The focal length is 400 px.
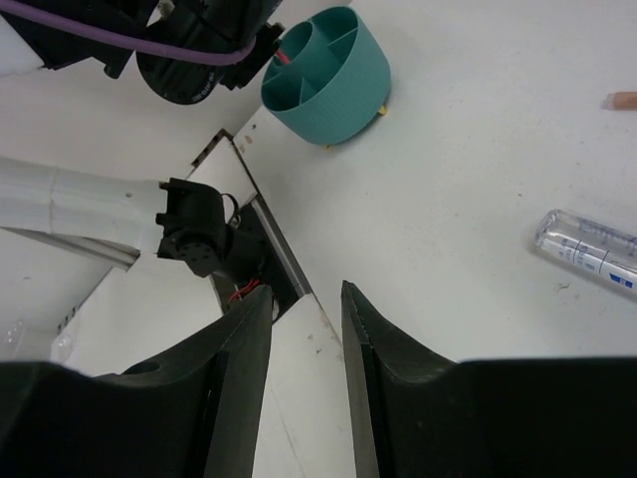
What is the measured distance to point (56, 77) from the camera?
1.874ft

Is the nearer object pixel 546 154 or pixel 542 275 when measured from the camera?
pixel 542 275

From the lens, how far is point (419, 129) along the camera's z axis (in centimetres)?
43.4

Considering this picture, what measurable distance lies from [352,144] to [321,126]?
0.060 meters

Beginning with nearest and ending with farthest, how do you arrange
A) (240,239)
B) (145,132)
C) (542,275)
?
(542,275) → (240,239) → (145,132)

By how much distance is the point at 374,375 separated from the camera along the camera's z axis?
0.066 meters

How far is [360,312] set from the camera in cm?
10.9

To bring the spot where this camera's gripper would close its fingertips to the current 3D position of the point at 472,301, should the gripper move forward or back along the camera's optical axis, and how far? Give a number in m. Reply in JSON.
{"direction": "forward", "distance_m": 0.178}

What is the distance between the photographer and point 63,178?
361 millimetres

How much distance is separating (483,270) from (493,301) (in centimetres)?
2.8

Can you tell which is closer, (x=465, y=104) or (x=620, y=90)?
(x=620, y=90)

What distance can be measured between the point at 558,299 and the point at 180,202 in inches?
13.87

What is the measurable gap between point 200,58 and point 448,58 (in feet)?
1.001

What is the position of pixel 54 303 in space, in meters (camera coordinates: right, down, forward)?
(-0.582, 0.134, 0.850)

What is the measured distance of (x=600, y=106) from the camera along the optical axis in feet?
1.054

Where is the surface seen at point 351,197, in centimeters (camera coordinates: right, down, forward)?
(3.6, -5.2, 46.0)

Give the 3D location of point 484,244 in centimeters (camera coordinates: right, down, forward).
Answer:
(14.1, 0.2, 33.9)

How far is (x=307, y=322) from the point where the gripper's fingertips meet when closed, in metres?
0.288

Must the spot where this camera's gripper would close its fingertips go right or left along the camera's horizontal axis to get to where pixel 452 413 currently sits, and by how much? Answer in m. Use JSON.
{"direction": "right", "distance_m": 0.016}

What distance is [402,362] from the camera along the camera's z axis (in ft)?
0.245

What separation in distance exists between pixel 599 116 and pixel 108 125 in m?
0.668

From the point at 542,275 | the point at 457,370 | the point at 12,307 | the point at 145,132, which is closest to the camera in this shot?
the point at 457,370

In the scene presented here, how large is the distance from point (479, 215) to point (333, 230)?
0.165 metres

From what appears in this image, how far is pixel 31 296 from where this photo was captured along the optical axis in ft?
2.693

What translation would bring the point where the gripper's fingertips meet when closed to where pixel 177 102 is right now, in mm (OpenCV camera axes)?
(-104, -126, 148)

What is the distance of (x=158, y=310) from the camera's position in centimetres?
63.1
